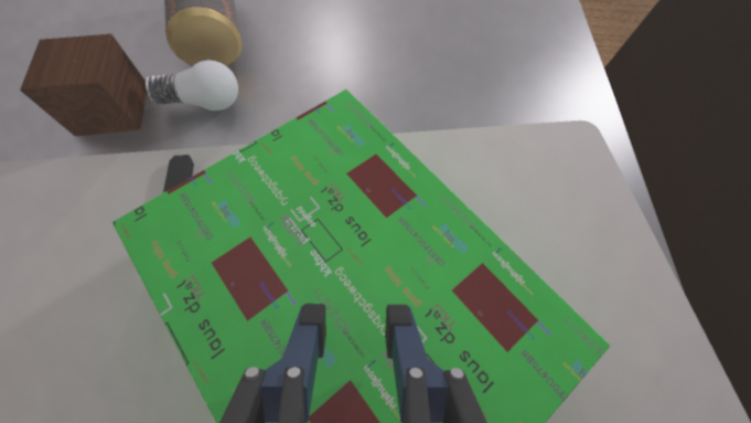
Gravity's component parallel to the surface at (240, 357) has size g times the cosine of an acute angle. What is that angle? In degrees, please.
90

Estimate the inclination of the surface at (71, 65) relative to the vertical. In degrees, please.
90

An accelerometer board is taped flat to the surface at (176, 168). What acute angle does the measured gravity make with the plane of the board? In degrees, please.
90

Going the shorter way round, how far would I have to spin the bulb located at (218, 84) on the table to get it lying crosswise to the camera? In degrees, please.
8

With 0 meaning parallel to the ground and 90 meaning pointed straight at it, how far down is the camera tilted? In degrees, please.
64

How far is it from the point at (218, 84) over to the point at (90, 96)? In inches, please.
3.9

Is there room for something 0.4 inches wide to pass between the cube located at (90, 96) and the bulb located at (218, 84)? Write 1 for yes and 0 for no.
1

